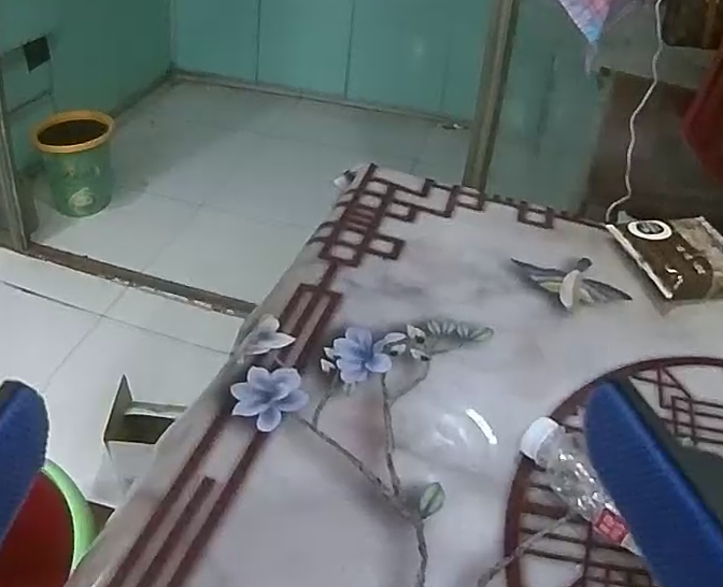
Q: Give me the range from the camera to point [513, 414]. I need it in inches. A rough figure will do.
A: approximately 20 in
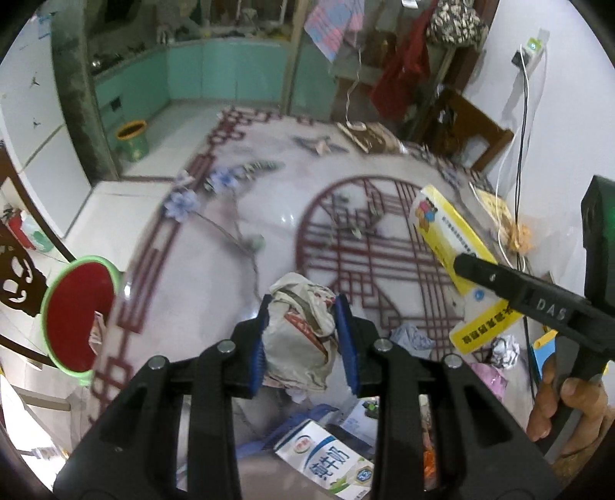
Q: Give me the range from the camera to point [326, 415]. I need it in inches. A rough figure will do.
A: approximately 8 in
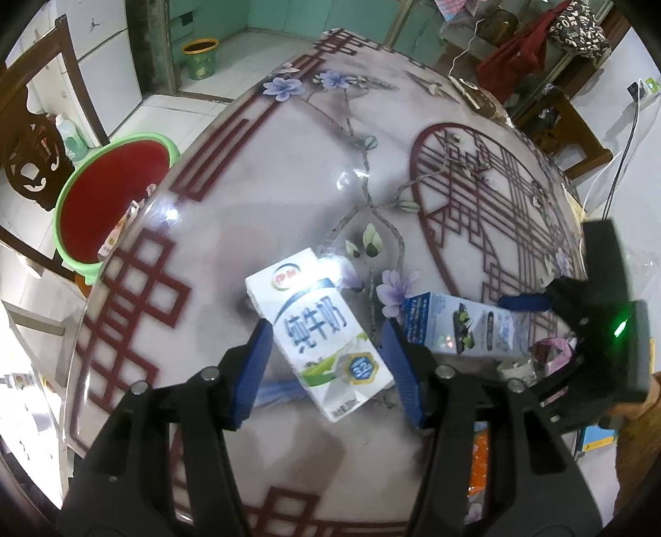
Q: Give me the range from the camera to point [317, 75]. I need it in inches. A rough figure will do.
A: approximately 13 in
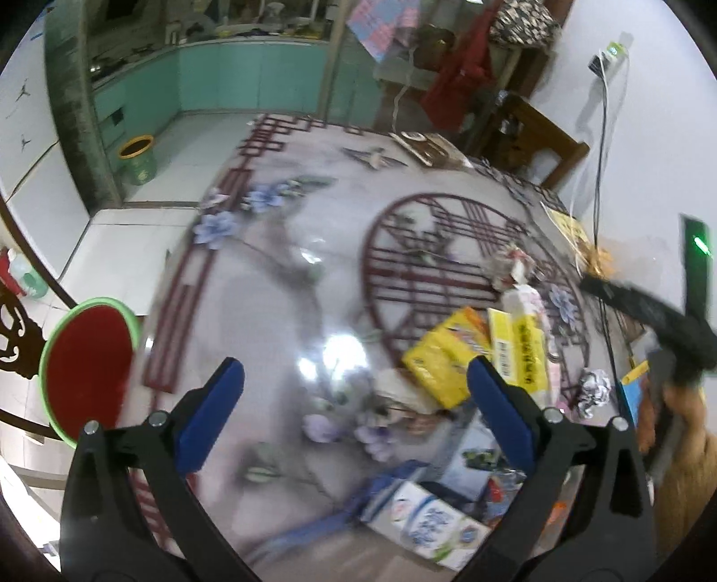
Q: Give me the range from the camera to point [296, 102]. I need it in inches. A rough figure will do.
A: approximately 81 in
